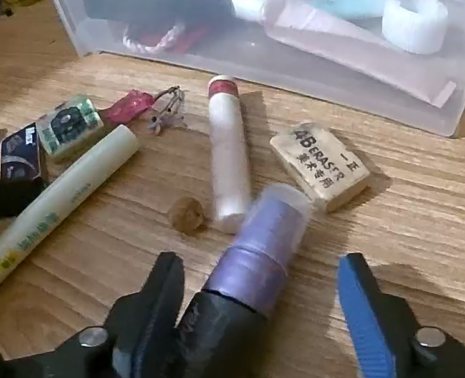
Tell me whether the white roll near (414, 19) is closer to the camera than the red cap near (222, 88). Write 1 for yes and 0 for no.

1

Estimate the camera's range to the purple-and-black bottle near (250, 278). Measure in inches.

Approximately 4.5 in.

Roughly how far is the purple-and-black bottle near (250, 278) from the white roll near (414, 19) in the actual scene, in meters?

Approximately 0.109 m.

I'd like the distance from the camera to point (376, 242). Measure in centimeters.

Approximately 13.6 cm.

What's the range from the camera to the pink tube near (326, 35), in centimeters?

Approximately 15.1 cm.

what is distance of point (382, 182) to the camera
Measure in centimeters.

Approximately 15.1 cm.

